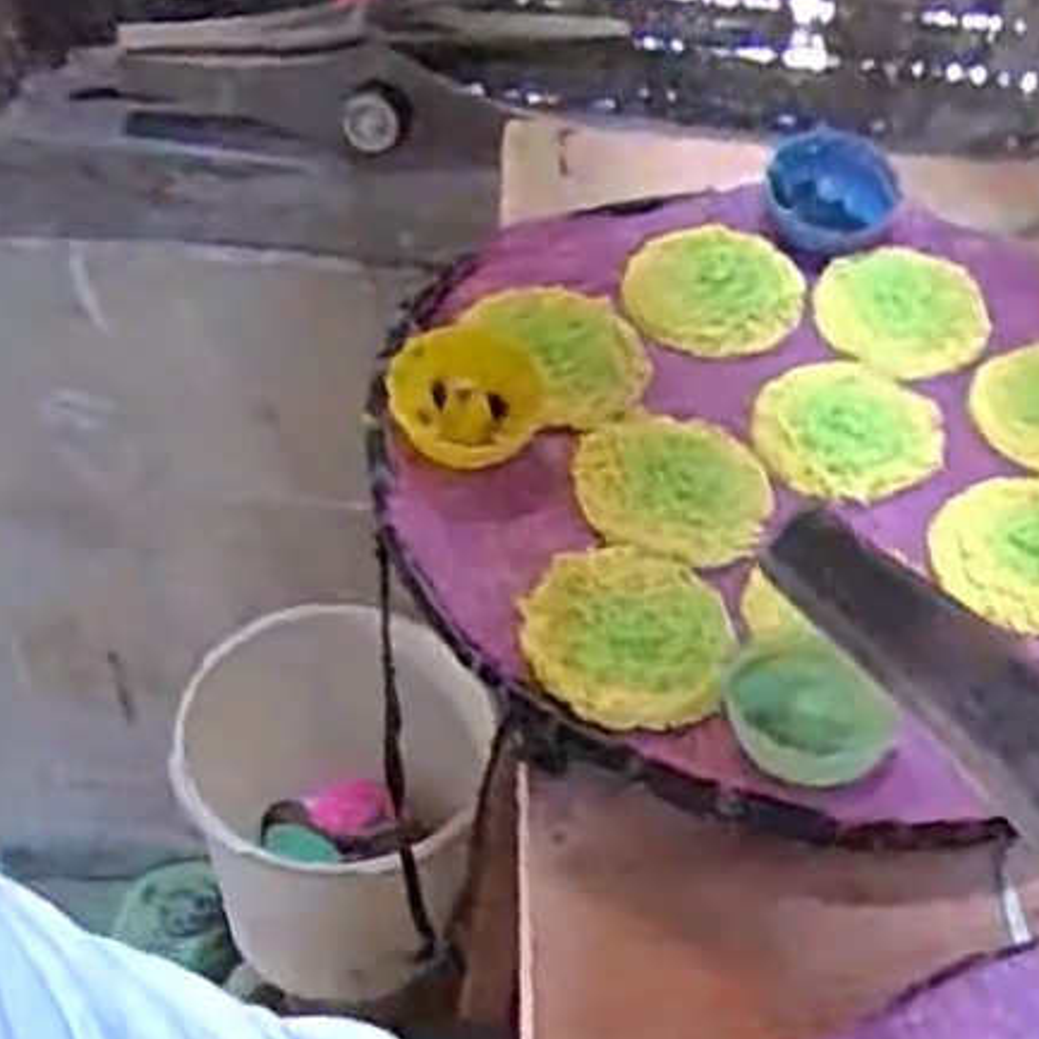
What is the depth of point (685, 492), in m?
0.638
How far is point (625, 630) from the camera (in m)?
0.574
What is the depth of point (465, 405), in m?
0.641
